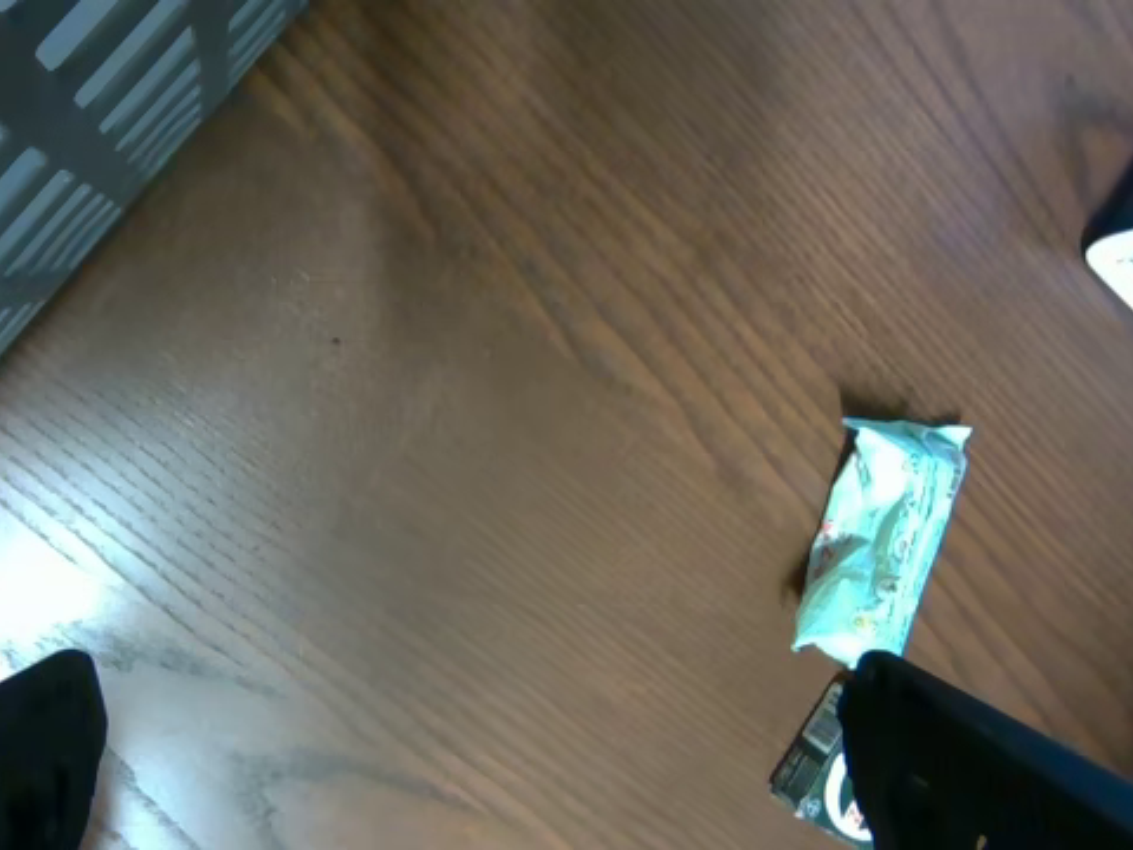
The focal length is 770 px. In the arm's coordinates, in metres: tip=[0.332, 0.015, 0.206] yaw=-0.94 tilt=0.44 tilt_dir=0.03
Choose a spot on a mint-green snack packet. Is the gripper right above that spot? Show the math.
Mint-green snack packet: pixel (898, 482)
Going straight down, the gripper lands at: (324, 460)
Error right in the picture ≈ 0.244 m
Error up in the picture ≈ -0.012 m
Picture right, in the arm's axes = (cos(yaw), sin(yaw)) = (cos(-0.94), sin(-0.94)) = (0.590, -0.808)
Picture up, in the arm's axes = (-sin(yaw), cos(yaw)) = (0.808, 0.590)
Move = error right * picture right + error up * picture up = 0.244 * (0.590, -0.808) + (-0.012) * (0.808, 0.590) = (0.134, -0.204) m
Goal = tip + move = (0.332, 0.015) + (0.134, -0.204) = (0.466, -0.189) m
Length of the move = sqrt(0.134^2 + (-0.204)^2) = 0.244 m
Lined up (within 0.02 m)? 0.244 >= 0.02, so no
